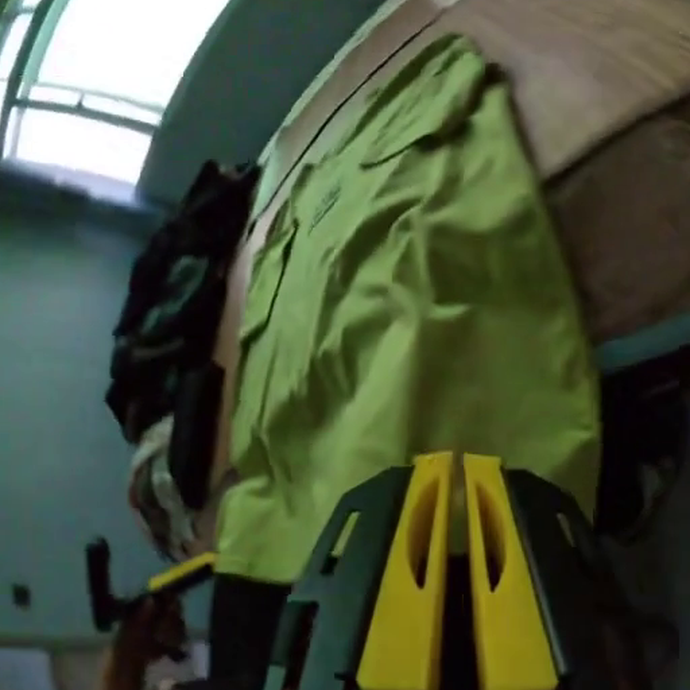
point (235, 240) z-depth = 160.8 cm
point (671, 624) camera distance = 37.2 cm
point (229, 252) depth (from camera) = 157.9 cm
